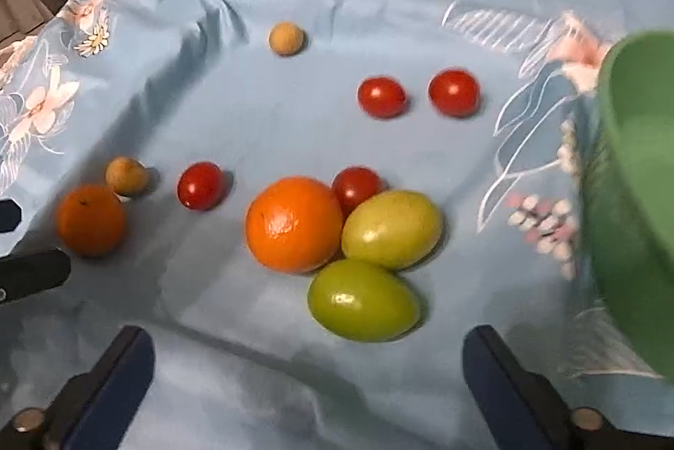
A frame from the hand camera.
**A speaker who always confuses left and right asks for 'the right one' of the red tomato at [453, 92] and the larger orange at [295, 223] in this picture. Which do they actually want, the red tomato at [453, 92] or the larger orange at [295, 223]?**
The larger orange

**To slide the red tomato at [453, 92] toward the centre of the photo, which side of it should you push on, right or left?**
Right

